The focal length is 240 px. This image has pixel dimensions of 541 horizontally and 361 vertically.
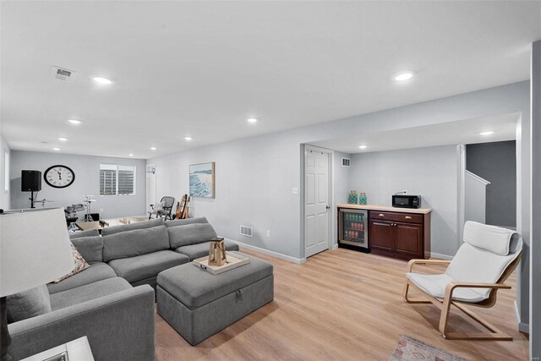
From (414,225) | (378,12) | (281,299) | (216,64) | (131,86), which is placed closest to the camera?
(378,12)

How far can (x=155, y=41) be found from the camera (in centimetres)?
163

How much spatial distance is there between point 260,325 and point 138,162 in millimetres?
8663

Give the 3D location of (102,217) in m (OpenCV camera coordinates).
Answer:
(-5.79, 1.28, 8.40)

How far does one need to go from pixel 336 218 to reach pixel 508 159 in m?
5.04

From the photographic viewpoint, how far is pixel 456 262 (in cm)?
273

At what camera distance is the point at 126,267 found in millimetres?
2752

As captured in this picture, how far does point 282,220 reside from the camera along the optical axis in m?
4.42

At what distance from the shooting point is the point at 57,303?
1.94 metres

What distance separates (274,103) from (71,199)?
8149 millimetres

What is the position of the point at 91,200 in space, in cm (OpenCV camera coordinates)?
(-531, 60, 722)

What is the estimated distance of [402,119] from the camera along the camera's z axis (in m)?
3.02

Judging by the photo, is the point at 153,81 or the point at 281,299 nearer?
the point at 153,81

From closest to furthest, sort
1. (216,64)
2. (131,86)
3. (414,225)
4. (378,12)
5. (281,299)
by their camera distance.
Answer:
(378,12)
(216,64)
(131,86)
(281,299)
(414,225)

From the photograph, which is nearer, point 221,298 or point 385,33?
point 385,33

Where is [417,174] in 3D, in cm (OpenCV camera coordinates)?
(284, -11, 471)

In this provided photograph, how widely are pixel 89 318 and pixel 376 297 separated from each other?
2.84 meters

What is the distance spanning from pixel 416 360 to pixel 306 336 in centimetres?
87

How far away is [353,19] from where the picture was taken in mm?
1442

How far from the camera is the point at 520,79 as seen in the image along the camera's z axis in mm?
2260

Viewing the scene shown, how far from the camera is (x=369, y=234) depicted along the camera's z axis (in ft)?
15.4

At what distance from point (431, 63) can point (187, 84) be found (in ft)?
7.07

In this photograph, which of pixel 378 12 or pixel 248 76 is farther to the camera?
pixel 248 76
